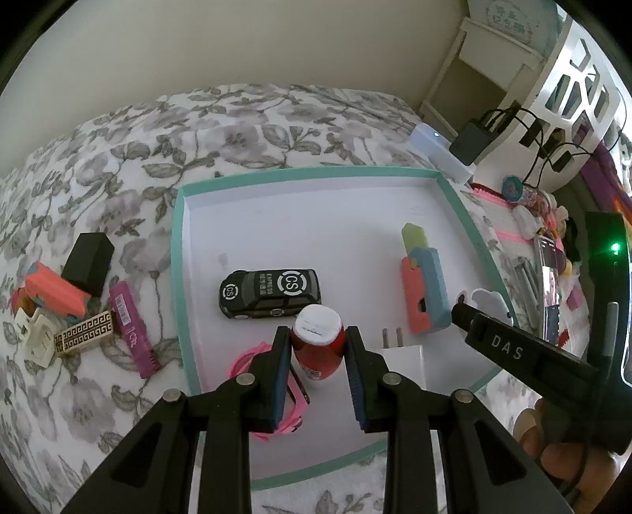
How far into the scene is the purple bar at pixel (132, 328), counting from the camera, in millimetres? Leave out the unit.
142

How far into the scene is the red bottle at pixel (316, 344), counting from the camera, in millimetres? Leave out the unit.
102

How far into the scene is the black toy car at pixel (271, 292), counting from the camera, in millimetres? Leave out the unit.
154

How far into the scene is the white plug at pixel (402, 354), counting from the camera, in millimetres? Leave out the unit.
154

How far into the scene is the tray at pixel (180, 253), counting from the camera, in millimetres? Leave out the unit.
161

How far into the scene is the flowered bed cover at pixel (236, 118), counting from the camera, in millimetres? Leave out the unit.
275

